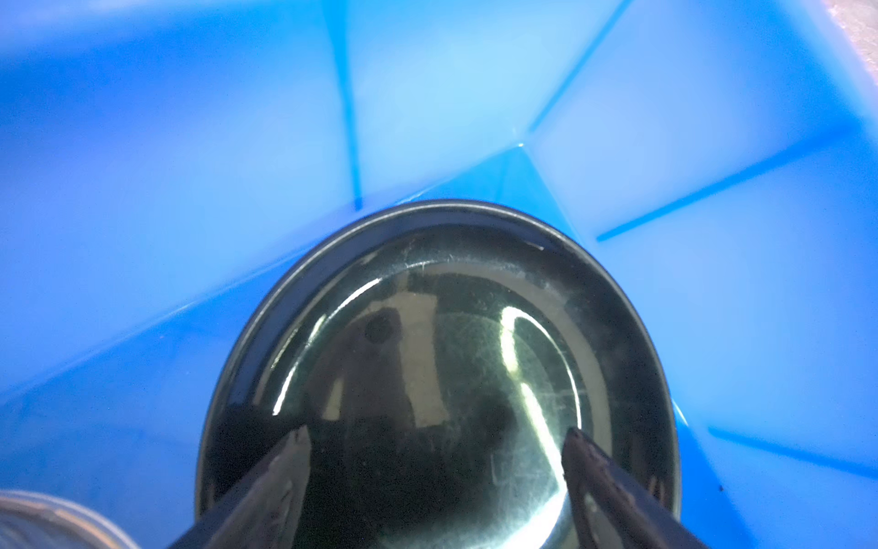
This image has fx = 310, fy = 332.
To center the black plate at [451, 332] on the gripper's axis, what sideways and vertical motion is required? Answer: right: 0.5cm, then up: 2.1cm
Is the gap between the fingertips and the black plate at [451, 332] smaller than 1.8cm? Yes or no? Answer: no
